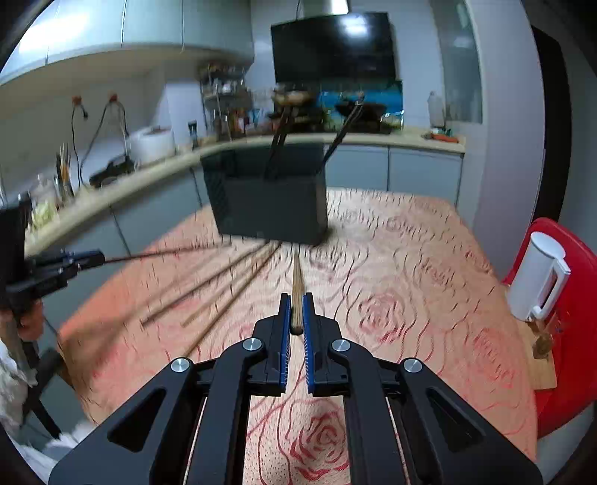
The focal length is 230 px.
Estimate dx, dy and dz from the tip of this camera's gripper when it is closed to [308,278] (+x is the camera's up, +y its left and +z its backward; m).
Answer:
(-0.009, -0.015, -0.180)

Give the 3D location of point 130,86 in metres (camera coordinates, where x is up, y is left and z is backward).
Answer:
(1.035, 1.087, -0.922)

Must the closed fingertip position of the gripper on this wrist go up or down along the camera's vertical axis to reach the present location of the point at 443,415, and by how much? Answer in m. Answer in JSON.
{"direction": "down", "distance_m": 0.017}

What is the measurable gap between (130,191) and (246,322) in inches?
28.30

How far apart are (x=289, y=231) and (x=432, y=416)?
34.5cm

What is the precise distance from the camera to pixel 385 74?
108.1 centimetres

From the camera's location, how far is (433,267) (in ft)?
0.972

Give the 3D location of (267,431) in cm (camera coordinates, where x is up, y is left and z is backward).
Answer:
(-15.3, 2.4, -14.1)

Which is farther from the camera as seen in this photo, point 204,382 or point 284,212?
point 284,212

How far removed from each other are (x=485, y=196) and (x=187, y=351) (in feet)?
3.309

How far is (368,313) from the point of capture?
244 millimetres

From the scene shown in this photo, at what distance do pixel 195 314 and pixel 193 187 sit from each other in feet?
2.763

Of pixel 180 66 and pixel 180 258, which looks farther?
pixel 180 66

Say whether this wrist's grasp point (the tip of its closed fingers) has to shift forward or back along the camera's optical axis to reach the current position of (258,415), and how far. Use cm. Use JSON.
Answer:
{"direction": "forward", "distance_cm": 2.6}

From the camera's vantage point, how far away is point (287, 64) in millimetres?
1253

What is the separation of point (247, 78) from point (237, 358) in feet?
6.690

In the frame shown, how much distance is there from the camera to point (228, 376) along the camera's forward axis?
0.061 metres

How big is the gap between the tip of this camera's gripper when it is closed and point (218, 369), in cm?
7.1

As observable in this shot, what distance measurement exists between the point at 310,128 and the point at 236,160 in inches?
42.05

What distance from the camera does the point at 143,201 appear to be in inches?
28.12

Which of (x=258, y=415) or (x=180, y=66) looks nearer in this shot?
(x=258, y=415)

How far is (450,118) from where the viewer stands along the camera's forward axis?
1.012 metres

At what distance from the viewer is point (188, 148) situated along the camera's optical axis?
4.062ft

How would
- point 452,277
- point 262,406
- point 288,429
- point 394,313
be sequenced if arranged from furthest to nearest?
1. point 452,277
2. point 394,313
3. point 262,406
4. point 288,429

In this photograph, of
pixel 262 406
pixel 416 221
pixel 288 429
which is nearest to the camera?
pixel 288 429

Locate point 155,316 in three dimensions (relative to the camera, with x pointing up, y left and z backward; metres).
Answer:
(-0.097, 0.192, -0.259)

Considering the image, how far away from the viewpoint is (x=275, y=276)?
0.319 meters
